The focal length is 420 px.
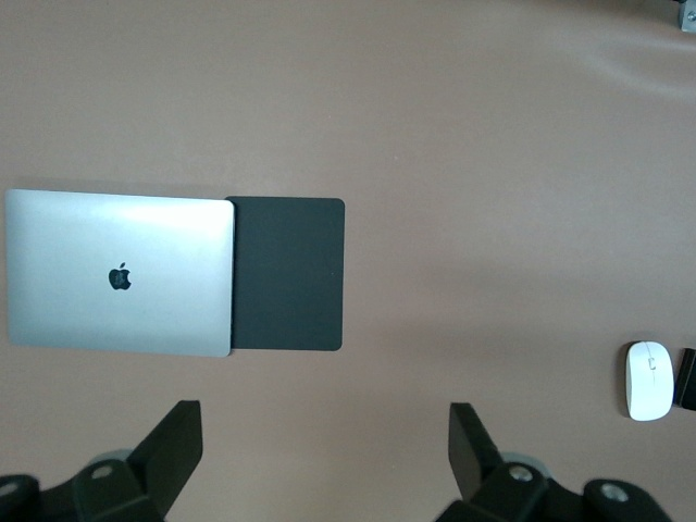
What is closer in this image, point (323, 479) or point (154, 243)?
point (154, 243)

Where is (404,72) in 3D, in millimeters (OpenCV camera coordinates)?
(69, -254, 551)

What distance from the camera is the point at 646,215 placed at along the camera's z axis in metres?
0.571

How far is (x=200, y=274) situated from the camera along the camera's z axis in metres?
0.565

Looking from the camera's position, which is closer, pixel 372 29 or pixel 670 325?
pixel 372 29

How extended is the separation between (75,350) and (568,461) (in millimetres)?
713

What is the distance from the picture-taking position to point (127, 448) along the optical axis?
59.1 cm

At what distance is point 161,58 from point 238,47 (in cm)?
10.2

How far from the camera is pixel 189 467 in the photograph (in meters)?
0.140

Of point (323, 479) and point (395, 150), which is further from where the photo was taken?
point (323, 479)

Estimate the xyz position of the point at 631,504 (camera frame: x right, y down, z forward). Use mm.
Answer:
(61, 52, 92)

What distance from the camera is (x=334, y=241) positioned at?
0.568 m

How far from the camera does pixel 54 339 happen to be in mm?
573

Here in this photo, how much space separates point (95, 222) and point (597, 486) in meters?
0.618

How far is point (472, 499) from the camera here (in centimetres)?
9.1

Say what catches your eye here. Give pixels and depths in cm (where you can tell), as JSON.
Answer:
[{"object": "phone", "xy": [687, 378]}, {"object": "laptop", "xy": [120, 272], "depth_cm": 56.4}, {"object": "mouse", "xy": [648, 382], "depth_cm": 56.8}]

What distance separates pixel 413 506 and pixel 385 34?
0.653m

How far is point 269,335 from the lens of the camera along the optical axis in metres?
0.579
